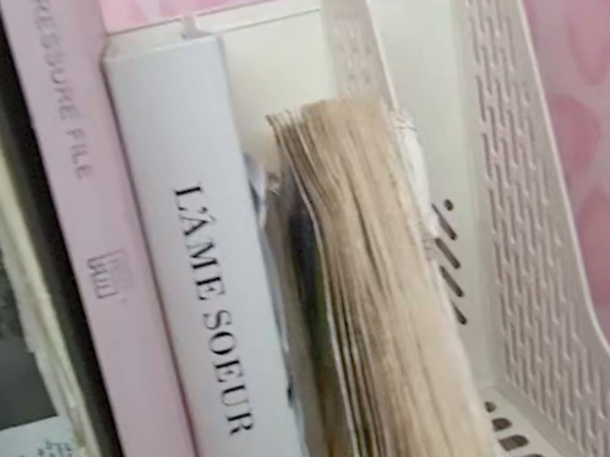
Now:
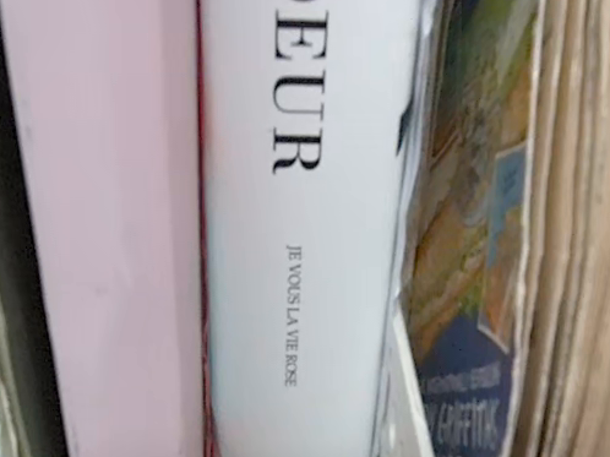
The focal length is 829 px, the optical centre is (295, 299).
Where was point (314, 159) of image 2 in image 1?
[249, 424]
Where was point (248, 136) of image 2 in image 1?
[214, 422]
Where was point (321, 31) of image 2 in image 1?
[236, 364]
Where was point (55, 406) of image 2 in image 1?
out of view
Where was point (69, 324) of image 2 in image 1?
out of view
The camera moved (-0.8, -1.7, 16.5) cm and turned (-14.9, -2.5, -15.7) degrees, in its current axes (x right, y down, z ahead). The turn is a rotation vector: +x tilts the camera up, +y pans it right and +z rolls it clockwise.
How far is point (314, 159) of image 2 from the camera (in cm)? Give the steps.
Same point in image 1: (249, 424)
Lens distortion: small, but non-square pixels can throw off triangulation
Depth by eye ≈ 17.2 cm
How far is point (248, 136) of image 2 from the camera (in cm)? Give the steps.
Same point in image 1: (214, 422)
Lens distortion: small, but non-square pixels can throw off triangulation
Depth by eye ≈ 16.9 cm
